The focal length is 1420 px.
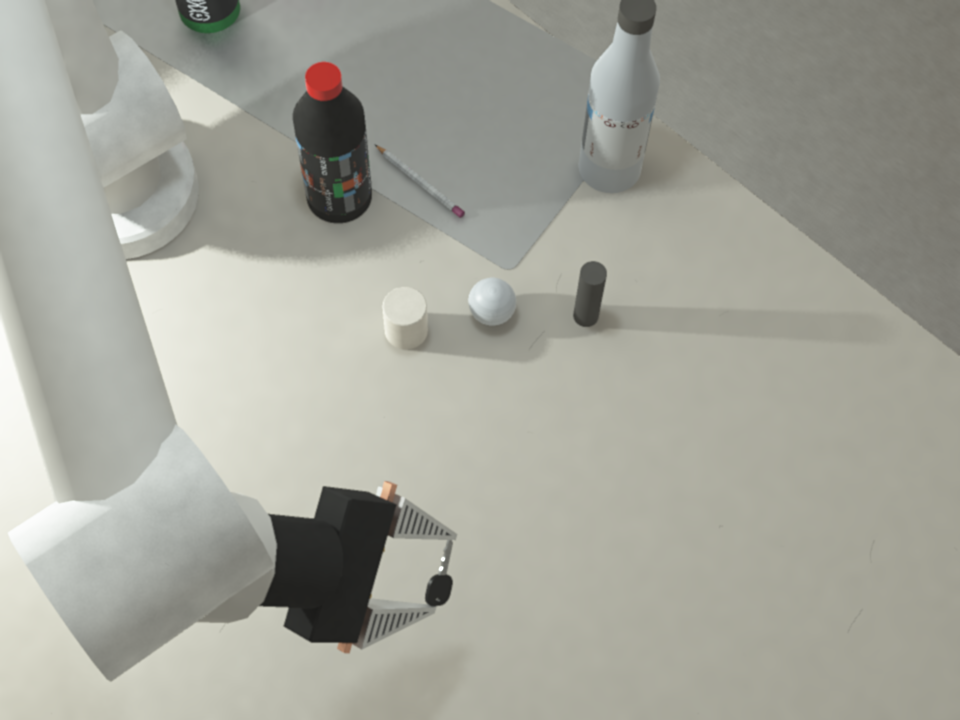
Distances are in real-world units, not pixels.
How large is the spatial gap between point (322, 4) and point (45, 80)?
59.7 cm

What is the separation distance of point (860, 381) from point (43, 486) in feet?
2.35

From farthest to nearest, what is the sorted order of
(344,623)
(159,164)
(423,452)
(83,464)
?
(159,164) > (423,452) > (344,623) > (83,464)

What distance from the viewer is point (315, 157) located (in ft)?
4.03

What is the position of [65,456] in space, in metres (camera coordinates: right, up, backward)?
(-0.244, -0.057, -0.836)

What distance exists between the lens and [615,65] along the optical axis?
1194 millimetres

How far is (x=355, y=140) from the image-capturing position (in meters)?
1.22

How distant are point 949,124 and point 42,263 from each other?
175.8 cm

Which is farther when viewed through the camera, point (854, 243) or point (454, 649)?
point (854, 243)

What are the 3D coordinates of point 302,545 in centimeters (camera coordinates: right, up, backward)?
(-11.5, -12.1, -92.3)

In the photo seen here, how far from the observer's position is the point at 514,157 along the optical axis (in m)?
1.36

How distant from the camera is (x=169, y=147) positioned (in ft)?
4.05

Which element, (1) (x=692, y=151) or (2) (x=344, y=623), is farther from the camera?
(1) (x=692, y=151)

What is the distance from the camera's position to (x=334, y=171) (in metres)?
1.24

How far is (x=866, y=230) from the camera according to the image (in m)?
2.16

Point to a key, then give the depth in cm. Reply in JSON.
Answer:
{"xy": [440, 581], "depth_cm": 106.0}

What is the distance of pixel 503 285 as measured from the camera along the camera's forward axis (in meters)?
1.25

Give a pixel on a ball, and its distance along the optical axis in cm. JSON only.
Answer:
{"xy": [492, 301], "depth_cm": 124.4}

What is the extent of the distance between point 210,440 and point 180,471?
1.307ft
